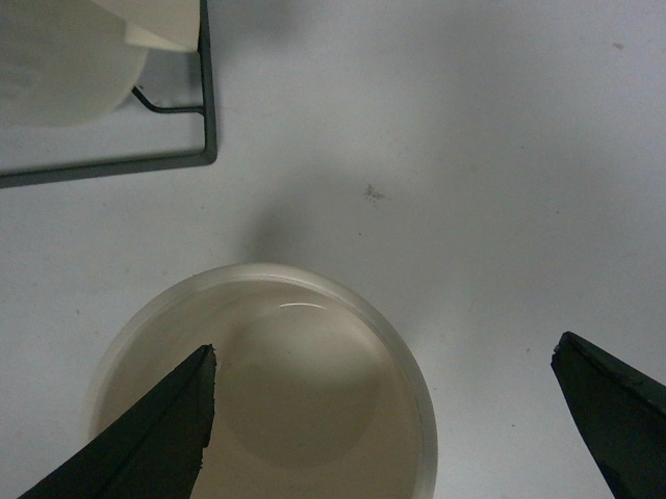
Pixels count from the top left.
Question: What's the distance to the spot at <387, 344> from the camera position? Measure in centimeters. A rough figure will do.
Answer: 11 centimeters.

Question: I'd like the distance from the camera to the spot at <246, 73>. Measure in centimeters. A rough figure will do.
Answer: 21 centimeters.

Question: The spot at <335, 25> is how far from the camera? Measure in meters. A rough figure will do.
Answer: 0.22 meters.

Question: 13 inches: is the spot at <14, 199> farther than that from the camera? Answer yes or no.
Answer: No.

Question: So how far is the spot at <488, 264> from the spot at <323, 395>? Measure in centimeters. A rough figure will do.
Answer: 10 centimeters.

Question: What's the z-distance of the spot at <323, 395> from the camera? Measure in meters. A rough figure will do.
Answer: 0.19 meters.

